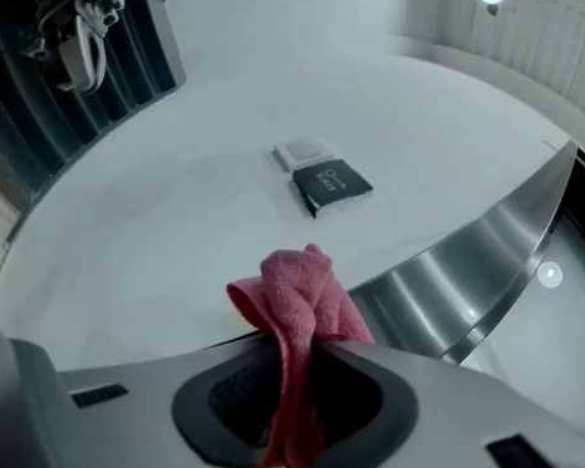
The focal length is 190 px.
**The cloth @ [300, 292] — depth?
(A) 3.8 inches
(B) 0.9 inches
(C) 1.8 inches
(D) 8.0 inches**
A

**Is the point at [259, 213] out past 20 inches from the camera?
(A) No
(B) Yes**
A

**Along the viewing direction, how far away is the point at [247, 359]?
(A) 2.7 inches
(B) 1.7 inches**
A

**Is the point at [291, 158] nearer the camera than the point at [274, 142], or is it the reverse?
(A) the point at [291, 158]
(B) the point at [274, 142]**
A

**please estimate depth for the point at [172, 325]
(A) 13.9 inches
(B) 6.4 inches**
B

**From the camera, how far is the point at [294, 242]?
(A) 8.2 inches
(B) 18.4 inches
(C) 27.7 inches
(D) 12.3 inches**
A

